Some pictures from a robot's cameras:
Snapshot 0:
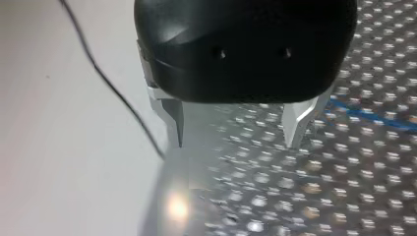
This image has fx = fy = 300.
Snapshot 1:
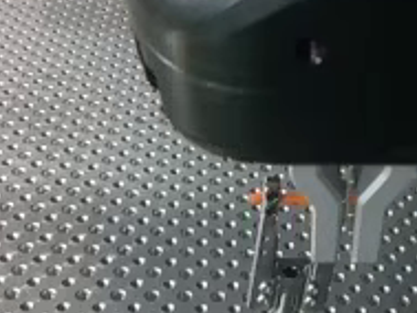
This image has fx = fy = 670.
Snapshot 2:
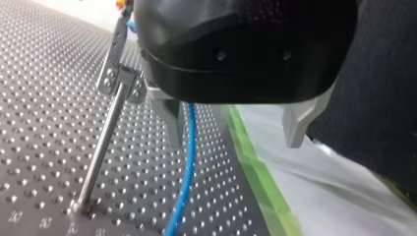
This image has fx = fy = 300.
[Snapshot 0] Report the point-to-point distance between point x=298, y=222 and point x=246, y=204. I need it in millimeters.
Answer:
43 mm
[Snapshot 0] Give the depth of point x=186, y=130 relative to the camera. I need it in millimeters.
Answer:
287 mm
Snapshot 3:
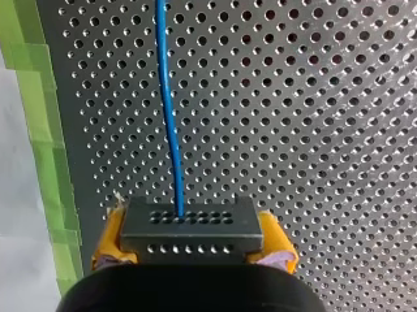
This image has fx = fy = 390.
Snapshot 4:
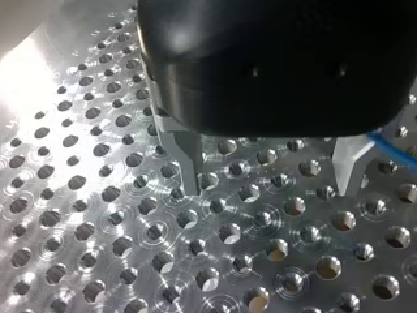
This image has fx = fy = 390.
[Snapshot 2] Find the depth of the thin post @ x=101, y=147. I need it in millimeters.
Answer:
226 mm
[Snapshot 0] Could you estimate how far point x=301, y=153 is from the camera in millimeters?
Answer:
261 mm
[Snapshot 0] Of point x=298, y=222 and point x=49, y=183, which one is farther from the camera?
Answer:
point x=49, y=183
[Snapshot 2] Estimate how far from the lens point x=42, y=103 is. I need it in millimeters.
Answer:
357 mm
